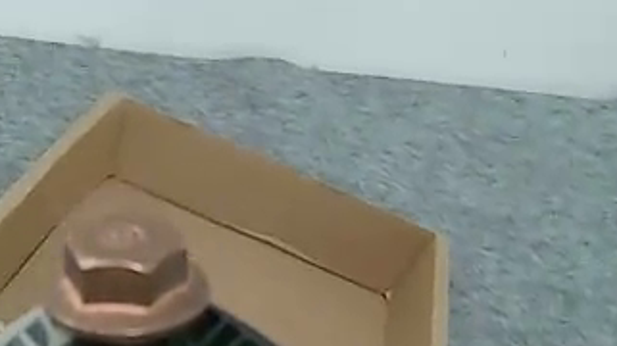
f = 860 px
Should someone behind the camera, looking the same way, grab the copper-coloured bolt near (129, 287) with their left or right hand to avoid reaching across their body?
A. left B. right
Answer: A
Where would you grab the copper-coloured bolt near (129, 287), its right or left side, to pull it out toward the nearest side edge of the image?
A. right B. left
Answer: B
